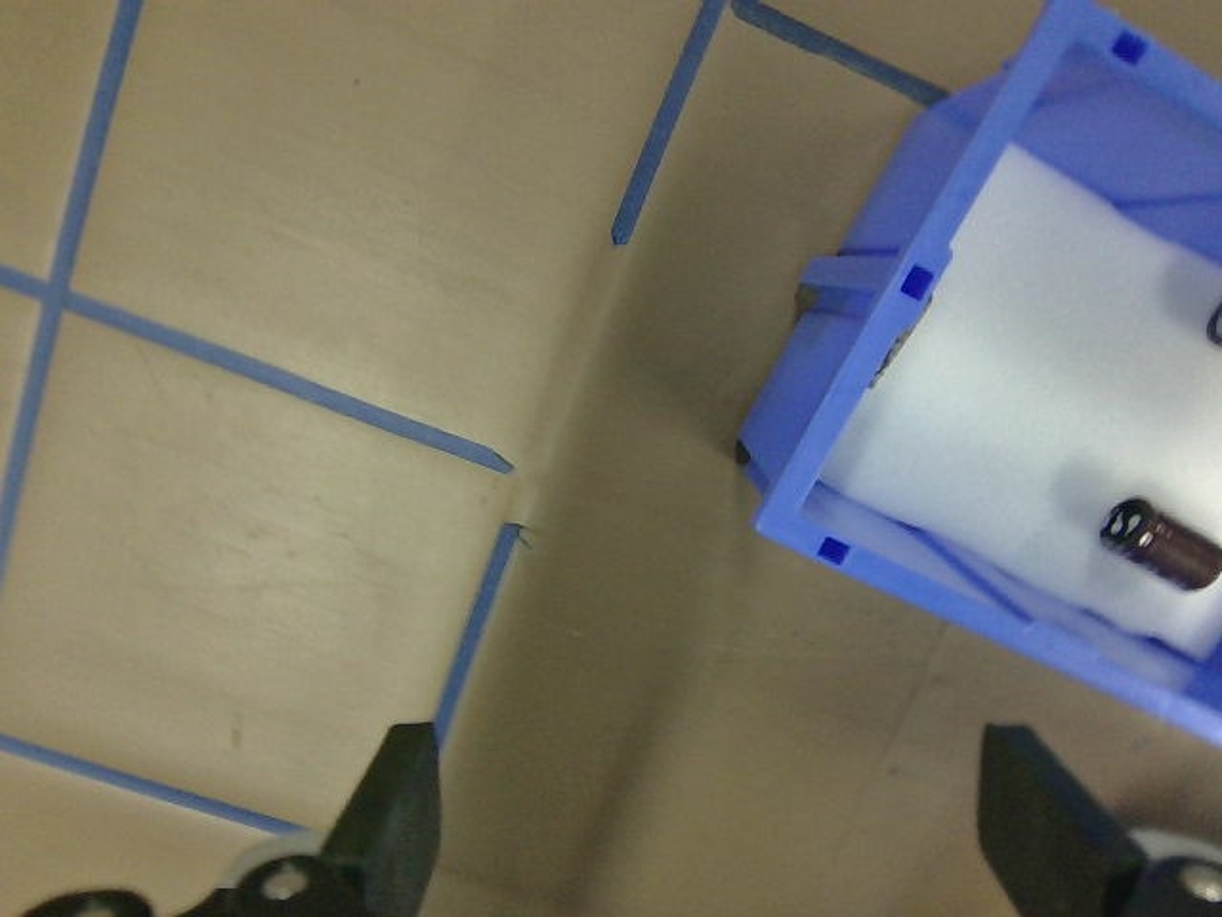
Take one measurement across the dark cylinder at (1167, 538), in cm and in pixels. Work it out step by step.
Real size ≈ 2.7 cm
Edge pixels: (1150, 571), (1177, 520)
Size in pixels = √((1177 − 1150)² + (571 − 520)²) = 58 px
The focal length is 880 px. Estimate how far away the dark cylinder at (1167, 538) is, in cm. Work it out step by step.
Depth = focal length × real size / size in pixels = 880 × 2.7 / 58 = 41.0 cm
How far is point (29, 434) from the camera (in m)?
0.421
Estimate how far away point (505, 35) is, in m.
0.385
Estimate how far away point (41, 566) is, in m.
0.437
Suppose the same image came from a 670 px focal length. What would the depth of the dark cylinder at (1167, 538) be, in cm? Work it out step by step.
Depth = focal length × real size / size in pixels = 670 × 2.7 / 58 = 31.2 cm
